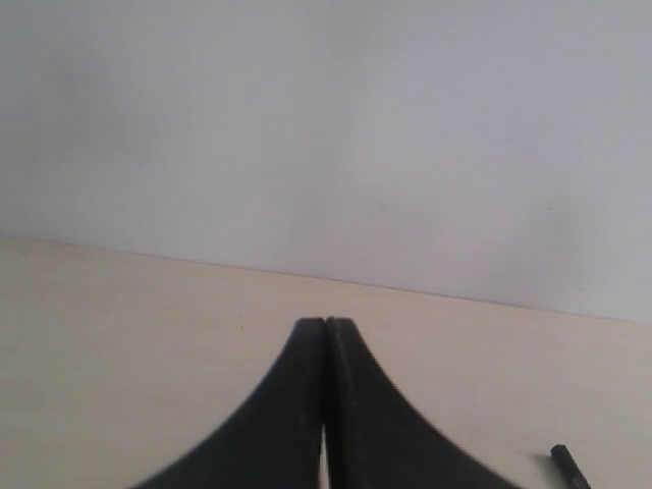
**What is the range offset of point <447, 90> behind point <300, 348>?**
Close to 53.2 centimeters.

**What's the 3D distance the marker @ <571, 468> to point <300, 348>?**
They're about 47.6 centimeters apart.

**what is distance of the marker @ <571, 468> to the camera**
46.3 centimeters, roughly.

**Point <35, 416> — depth?**
Close to 42.5 centimeters.

